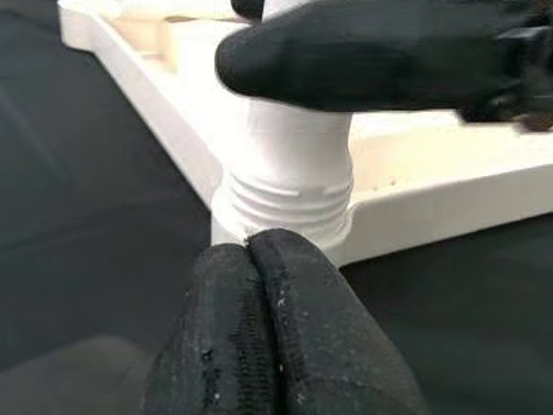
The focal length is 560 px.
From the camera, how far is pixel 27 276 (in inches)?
6.95

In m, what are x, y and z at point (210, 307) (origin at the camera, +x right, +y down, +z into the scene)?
(-0.008, 0.012, 0.063)

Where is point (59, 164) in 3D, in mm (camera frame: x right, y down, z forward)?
(-96, -19, 238)

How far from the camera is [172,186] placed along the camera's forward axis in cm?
23.9

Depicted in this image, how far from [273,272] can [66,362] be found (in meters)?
0.103

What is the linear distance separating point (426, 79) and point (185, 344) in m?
0.070

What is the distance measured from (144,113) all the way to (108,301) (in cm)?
14.0

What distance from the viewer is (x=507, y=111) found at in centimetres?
12.2

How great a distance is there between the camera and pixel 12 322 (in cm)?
15.8

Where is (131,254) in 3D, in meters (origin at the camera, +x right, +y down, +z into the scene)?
(-0.052, 0.017, 0.194)

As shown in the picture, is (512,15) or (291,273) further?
(512,15)

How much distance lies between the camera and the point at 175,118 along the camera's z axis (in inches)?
9.78

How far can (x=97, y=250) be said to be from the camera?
0.635ft

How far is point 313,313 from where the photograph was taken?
62 mm

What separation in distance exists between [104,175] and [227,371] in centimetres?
19.8

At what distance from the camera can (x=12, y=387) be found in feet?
0.456

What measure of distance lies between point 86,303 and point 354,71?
115mm

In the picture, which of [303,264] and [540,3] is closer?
[303,264]

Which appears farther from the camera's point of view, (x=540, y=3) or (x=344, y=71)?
(x=540, y=3)

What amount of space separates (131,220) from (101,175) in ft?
0.120

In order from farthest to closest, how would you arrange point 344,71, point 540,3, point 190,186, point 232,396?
point 190,186
point 540,3
point 344,71
point 232,396

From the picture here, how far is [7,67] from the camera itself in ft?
1.053

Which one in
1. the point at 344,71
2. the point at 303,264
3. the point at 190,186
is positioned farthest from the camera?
the point at 190,186
